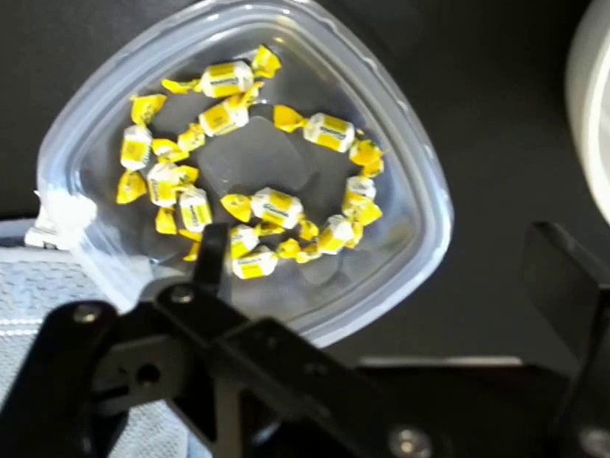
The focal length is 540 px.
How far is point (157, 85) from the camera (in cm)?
28.4
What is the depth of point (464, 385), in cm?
9.1
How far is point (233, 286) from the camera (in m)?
0.33
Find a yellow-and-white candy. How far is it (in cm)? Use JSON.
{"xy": [256, 264], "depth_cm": 31.4}
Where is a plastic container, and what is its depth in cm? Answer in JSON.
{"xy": [327, 295], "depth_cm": 32.7}
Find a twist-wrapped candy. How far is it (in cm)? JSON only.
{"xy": [226, 80], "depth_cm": 27.0}
